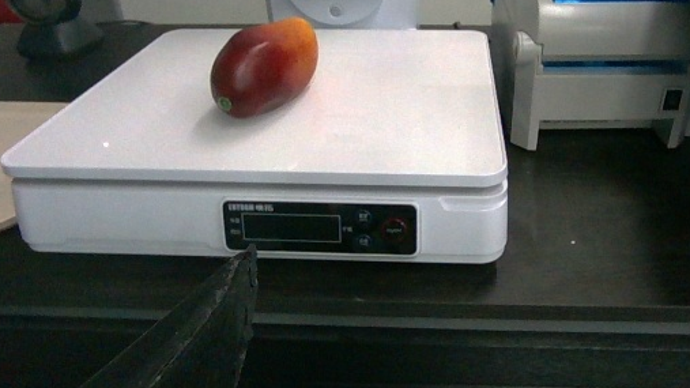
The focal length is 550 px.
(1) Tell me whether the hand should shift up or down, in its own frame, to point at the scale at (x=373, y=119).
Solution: Go down.
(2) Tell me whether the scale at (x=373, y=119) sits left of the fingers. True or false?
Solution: true
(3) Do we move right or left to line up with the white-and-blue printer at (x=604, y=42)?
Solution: It's right for the white-and-blue printer at (x=604, y=42).
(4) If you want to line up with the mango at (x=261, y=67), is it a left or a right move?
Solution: left
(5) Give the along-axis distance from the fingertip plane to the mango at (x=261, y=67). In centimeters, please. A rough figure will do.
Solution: Approx. 30 centimeters.
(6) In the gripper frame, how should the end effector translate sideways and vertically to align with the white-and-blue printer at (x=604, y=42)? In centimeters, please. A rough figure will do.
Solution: Move 14 centimeters right and 10 centimeters down.
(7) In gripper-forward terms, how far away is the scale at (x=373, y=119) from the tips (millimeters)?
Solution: Close to 301 millimeters.
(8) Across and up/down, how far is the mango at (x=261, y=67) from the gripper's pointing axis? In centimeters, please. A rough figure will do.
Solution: Go 13 centimeters left and 8 centimeters down.
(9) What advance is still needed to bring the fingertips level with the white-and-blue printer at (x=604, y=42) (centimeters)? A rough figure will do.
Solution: About 40 centimeters, forward only.
